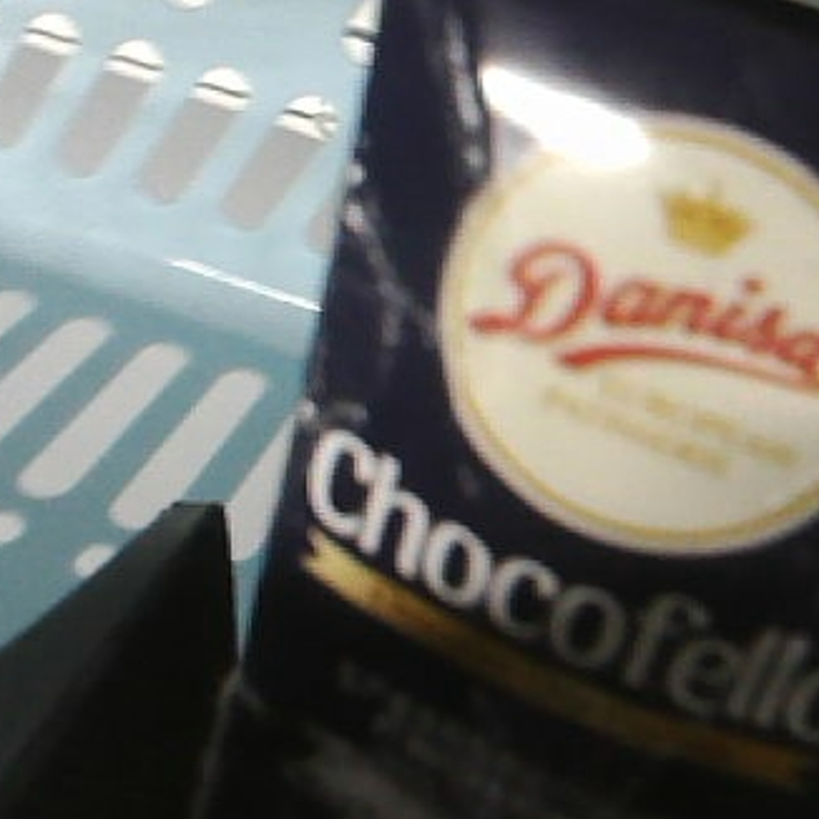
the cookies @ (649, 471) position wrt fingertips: Right by 0.3 inches, up by 1.3 inches and back by 1.4 inches.
